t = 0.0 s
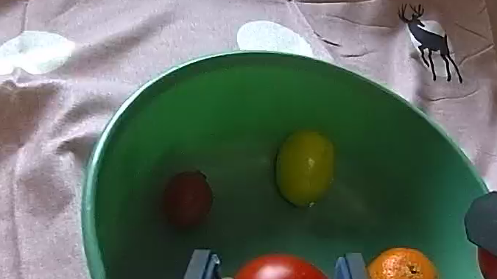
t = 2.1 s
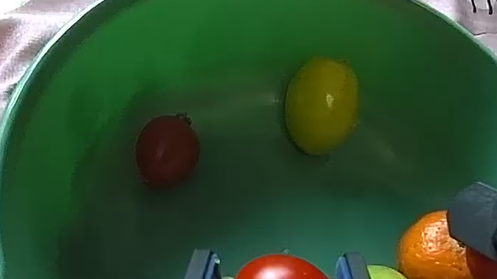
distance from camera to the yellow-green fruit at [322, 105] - 206 mm
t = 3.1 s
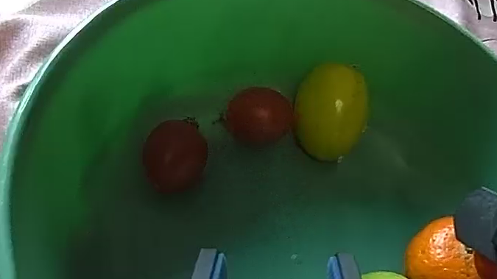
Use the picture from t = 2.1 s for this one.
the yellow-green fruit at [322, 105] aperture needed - 35 mm
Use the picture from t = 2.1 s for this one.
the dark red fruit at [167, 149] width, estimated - 28 mm
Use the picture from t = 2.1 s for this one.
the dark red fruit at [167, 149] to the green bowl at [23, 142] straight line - 73 mm
